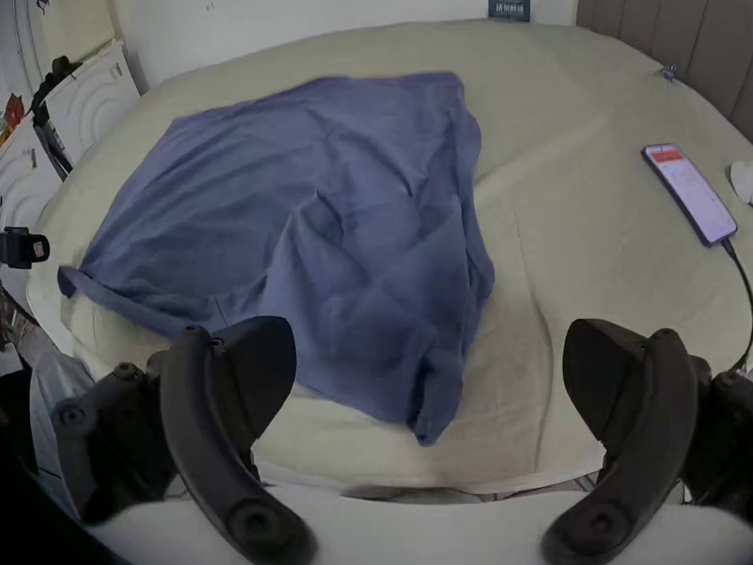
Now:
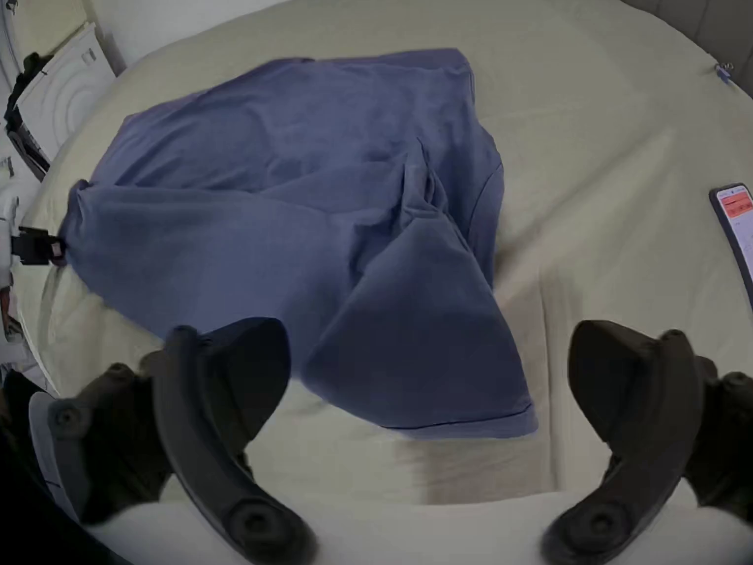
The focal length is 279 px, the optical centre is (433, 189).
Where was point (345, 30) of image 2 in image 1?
[368, 61]
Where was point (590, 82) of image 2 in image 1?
[548, 89]
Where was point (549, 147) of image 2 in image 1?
[515, 124]
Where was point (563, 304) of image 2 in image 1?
[525, 199]
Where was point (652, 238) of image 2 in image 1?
[588, 170]
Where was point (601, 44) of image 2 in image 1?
[563, 64]
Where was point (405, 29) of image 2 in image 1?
[414, 61]
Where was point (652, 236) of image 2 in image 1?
[587, 169]
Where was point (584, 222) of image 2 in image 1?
[537, 160]
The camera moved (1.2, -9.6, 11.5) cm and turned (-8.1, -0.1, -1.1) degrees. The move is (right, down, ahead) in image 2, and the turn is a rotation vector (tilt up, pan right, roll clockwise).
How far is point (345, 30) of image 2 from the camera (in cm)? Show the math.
In image 1: (368, 61)
Lens distortion: too large to triangulate
Estimated depth ≈ 41.3 cm
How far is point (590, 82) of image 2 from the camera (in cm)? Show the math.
In image 1: (548, 89)
Lens distortion: too large to triangulate
Estimated depth ≈ 28.2 cm
